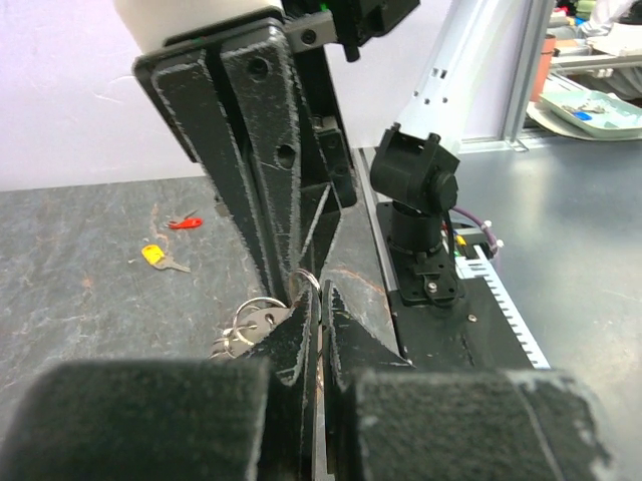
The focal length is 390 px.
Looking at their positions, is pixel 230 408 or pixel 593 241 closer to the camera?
pixel 230 408

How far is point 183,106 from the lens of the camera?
0.139 meters

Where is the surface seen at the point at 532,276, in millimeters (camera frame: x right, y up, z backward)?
(237, -40, -452)

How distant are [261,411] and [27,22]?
784mm

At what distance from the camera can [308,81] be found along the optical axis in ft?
0.569

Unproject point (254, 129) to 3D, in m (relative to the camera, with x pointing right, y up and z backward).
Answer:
(-0.026, 0.041, -0.143)

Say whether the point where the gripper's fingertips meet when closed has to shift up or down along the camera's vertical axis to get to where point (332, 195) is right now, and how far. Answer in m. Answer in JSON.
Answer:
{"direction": "up", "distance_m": 0.042}

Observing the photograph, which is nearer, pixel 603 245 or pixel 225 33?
pixel 225 33

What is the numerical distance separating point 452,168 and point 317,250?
27.1 cm

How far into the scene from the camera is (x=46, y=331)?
1.408ft

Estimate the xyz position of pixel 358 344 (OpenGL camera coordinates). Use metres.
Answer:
(0.007, -0.023, -0.090)

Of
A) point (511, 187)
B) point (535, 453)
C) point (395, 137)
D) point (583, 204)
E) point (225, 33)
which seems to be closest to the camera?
point (535, 453)

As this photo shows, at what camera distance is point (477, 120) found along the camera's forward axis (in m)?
0.730

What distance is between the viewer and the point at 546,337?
0.385 m

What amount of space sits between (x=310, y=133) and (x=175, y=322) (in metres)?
0.334

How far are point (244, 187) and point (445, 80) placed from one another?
1.003 ft

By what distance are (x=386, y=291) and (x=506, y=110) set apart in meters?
0.477

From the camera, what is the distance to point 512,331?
0.390 metres

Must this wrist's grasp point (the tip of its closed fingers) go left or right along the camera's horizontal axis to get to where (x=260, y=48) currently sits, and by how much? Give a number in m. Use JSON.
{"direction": "left", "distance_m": 0.020}

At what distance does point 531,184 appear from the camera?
0.609 metres

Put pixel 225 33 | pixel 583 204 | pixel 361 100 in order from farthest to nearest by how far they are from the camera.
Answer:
1. pixel 361 100
2. pixel 583 204
3. pixel 225 33

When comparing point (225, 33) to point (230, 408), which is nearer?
point (230, 408)

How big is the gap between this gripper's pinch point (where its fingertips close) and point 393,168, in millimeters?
285

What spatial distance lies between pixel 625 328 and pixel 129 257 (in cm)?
58.1

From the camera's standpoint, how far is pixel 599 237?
496 millimetres

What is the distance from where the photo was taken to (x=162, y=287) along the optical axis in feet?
1.562

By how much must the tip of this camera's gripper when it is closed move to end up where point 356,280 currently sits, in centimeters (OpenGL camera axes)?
(3.7, -2.7, -31.8)
